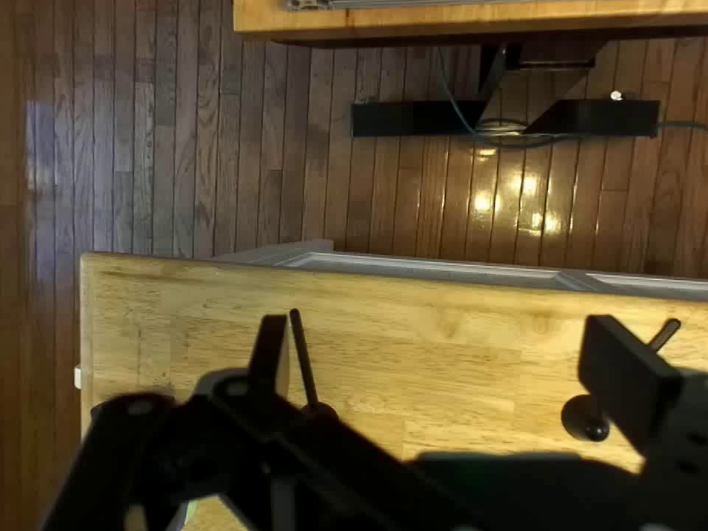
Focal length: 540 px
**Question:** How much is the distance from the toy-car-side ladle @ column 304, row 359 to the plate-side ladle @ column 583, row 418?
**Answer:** About 0.7 feet

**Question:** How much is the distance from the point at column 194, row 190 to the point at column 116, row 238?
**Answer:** About 0.9 feet

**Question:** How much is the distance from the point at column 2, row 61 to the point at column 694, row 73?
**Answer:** About 5.8 feet

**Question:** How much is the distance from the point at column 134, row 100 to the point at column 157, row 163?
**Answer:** About 0.6 feet

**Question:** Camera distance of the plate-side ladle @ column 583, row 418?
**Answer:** About 1.3 feet

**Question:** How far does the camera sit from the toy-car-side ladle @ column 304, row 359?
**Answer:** About 1.4 feet

